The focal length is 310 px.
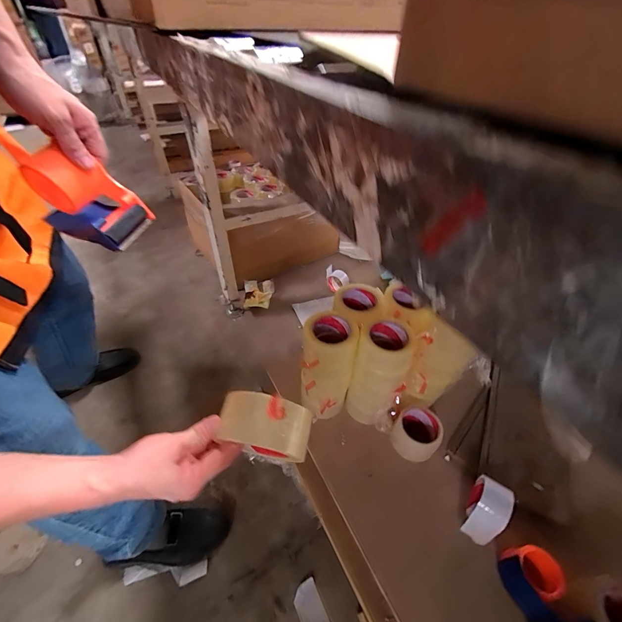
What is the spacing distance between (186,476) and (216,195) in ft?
2.404

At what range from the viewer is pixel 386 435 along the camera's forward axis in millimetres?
714

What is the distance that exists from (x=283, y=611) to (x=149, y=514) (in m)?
0.326

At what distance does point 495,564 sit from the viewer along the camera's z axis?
55.4 cm

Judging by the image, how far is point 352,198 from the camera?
0.818 ft

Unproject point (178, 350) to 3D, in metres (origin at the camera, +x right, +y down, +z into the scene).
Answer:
(-0.459, 0.135, 1.054)

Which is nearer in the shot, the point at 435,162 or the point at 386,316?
the point at 435,162

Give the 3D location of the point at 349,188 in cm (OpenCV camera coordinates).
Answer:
(3.1, -9.9, 24.8)

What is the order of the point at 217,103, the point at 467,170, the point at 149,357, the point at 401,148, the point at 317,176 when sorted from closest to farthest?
the point at 467,170
the point at 401,148
the point at 317,176
the point at 217,103
the point at 149,357

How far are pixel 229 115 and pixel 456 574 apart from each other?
2.808 feet

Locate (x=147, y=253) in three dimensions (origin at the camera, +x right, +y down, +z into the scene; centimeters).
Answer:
(-72.8, -25.6, 136.3)

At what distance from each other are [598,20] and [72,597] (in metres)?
1.033

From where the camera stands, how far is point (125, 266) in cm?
129.8

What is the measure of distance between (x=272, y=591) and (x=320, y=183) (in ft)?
2.517

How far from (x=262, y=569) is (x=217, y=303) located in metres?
0.846

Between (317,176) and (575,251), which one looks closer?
(575,251)

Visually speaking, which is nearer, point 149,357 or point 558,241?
point 558,241

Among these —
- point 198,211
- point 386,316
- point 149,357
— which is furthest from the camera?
point 198,211

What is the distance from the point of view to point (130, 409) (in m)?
0.895

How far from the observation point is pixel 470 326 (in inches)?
7.36

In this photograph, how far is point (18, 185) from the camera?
0.480m

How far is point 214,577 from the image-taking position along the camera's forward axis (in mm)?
632

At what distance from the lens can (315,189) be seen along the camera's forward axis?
29.6 cm
